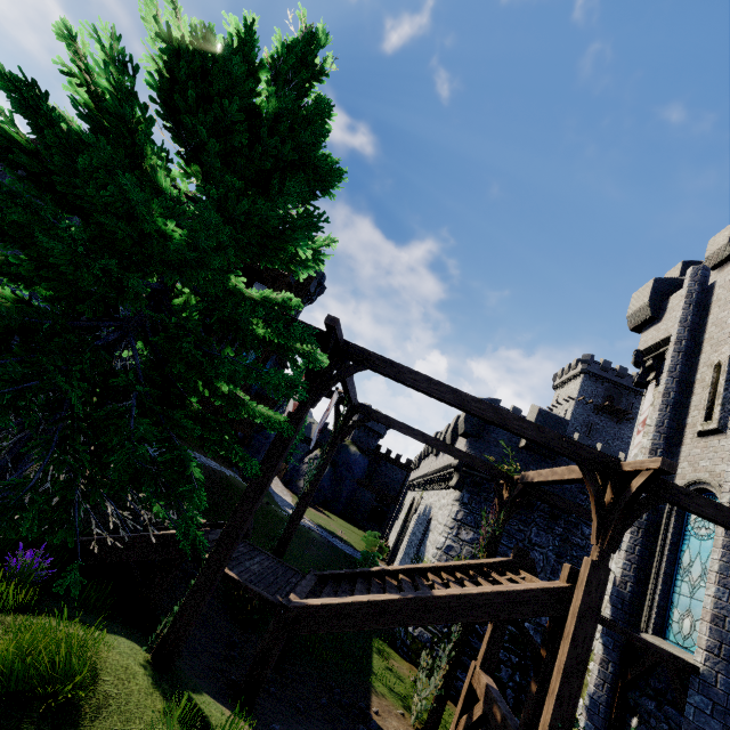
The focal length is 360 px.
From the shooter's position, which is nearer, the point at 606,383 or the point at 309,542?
the point at 309,542

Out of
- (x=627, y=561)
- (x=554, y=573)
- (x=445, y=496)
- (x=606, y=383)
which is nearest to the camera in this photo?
(x=627, y=561)

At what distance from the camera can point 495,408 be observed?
7332 millimetres

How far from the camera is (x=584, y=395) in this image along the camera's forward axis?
5684 centimetres

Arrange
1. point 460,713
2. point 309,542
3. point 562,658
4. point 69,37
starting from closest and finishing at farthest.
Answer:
point 69,37
point 562,658
point 460,713
point 309,542

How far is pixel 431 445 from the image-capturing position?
1277 centimetres

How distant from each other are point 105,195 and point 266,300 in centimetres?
359

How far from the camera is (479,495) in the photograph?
16672 mm

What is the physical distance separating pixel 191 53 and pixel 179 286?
2.97 m

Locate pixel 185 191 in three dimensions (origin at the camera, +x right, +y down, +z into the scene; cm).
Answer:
(-264, -256, 537)

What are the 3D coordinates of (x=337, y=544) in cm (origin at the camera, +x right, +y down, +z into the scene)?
(-240, 1543, 3136)

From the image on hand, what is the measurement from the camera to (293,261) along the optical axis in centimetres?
606

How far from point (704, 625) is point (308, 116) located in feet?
39.1

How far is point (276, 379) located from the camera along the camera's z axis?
13.4 ft

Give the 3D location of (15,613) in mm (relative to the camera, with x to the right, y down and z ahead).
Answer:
(-5519, 3916, 5762)

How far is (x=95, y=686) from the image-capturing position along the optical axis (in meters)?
5.02

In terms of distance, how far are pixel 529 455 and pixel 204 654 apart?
13.2 meters

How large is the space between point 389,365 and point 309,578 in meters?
6.30

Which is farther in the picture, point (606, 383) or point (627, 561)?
point (606, 383)

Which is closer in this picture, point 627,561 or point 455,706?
point 627,561

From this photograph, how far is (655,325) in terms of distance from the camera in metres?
14.0

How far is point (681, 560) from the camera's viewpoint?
928cm

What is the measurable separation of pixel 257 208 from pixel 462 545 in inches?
637
